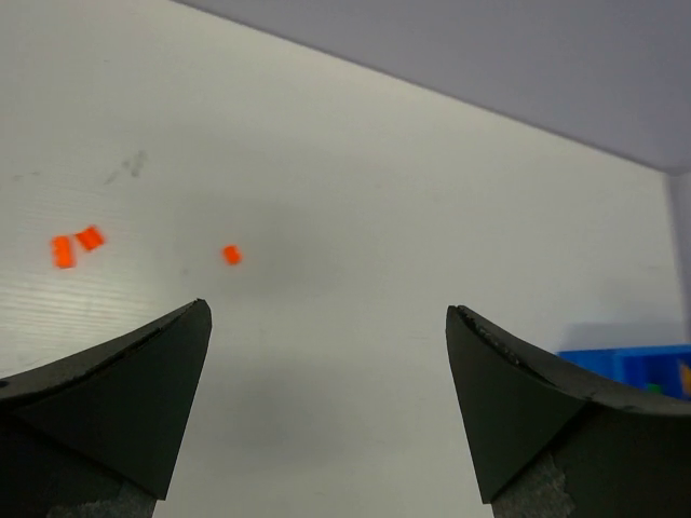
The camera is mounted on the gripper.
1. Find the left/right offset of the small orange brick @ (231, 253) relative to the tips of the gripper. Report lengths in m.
0.099 meters left, more or less.
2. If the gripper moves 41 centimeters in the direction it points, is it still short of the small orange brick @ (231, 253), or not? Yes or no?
no
